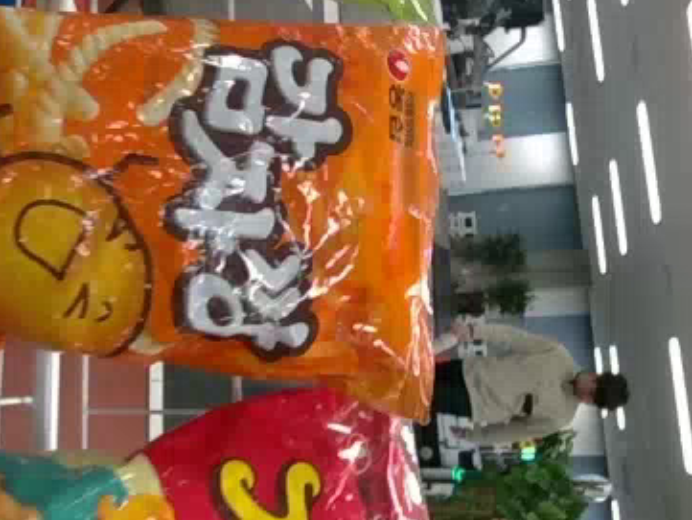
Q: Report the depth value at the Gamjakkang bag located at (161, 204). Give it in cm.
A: Estimated at 27.3 cm.
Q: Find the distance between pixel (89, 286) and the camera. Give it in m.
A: 0.268 m.
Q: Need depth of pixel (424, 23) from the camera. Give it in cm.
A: About 35.6 cm from the camera.
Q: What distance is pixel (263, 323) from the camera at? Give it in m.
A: Pixel (263, 323) sits about 0.288 m away.
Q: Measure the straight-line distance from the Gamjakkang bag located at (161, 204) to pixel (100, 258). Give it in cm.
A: approx 2.9 cm
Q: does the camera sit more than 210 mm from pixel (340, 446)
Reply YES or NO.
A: YES
